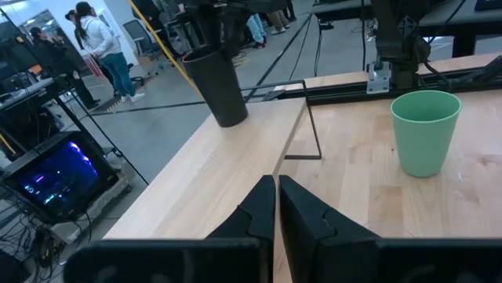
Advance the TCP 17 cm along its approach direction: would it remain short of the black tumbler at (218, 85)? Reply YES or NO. YES
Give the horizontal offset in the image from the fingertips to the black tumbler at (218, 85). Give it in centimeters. left by 6.7 cm
